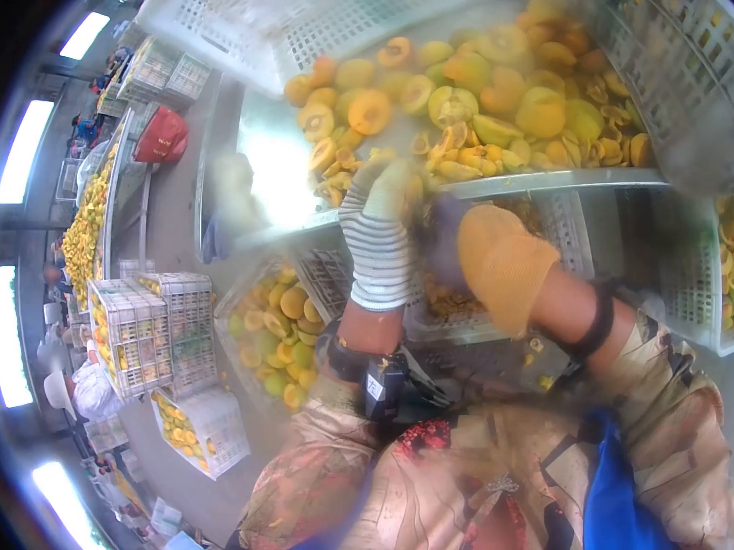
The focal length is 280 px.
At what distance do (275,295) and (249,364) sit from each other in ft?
0.82

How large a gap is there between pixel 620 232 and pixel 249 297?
3.329ft

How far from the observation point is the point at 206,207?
45.1cm

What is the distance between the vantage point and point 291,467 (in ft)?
0.68

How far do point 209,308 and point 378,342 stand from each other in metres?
1.11

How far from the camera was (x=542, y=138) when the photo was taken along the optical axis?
0.815ft

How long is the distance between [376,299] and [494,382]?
1.949ft

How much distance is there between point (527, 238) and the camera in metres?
0.20

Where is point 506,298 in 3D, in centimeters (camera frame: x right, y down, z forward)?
(10.1, 1.7, 18.7)

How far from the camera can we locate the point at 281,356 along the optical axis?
66.8 cm

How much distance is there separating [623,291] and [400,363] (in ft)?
0.94

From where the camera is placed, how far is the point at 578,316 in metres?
0.17

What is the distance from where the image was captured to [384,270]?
23.3 centimetres

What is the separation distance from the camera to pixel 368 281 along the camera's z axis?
23.9cm

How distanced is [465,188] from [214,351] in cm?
127.6

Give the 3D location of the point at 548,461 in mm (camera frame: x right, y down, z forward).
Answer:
(125, 135, 136)

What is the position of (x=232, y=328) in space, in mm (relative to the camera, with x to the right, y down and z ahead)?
(-387, 147, 728)

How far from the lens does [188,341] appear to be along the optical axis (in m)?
0.98
